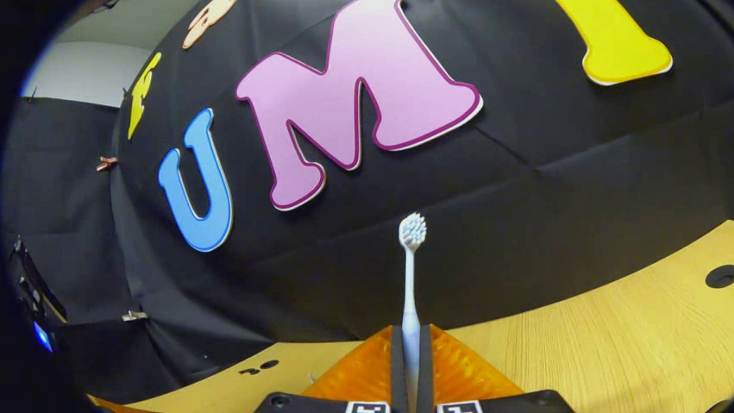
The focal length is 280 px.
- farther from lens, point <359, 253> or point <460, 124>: point <359, 253>
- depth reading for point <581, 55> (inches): 8.6
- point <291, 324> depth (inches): 22.7
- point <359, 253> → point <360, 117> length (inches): 8.9
